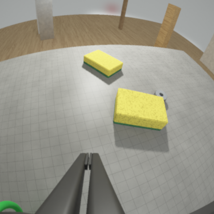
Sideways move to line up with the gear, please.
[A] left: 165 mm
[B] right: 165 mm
B

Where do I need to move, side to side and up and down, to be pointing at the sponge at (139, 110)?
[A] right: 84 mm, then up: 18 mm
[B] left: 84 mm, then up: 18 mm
A

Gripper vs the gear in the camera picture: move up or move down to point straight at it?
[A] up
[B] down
A

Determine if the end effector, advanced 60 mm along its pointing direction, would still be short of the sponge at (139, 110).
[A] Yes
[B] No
A

